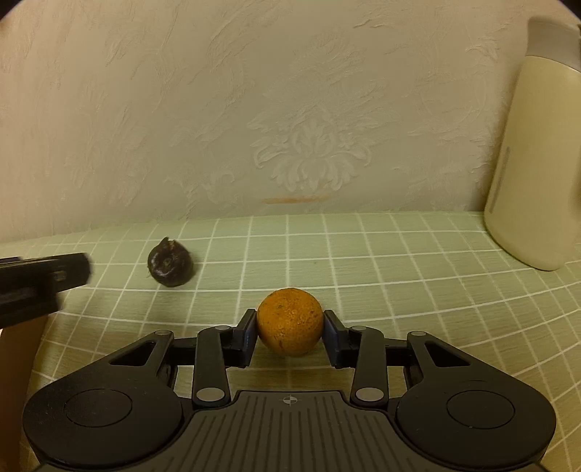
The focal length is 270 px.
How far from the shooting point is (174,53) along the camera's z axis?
0.20 metres

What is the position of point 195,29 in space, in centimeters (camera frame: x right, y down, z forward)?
(-9.3, -21.7, 18.8)

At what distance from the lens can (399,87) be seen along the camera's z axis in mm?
229

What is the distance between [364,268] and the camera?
0.741 ft

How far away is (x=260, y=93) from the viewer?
9.32 inches

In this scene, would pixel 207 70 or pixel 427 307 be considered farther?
pixel 207 70

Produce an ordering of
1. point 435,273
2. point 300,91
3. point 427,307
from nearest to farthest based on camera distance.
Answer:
point 427,307 → point 435,273 → point 300,91

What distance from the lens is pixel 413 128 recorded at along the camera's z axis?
25.6 centimetres

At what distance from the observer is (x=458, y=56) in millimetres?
197

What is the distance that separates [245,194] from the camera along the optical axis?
30.5 centimetres

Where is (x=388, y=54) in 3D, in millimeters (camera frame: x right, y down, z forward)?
(98, -197, 207)

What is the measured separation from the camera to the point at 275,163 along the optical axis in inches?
11.15

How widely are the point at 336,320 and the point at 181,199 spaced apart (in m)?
0.26

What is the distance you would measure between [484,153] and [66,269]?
1.419 ft

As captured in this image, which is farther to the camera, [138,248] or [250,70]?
[138,248]

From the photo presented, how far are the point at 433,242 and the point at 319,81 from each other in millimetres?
198

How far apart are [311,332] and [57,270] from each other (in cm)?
15.4

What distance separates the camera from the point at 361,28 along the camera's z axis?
192 millimetres

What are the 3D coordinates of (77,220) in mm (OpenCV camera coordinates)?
(-315, -45, 310)

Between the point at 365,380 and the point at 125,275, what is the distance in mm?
242

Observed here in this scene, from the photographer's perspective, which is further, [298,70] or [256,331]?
[298,70]

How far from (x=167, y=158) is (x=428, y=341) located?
30.0 cm

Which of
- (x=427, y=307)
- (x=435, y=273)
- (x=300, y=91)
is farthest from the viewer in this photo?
(x=300, y=91)
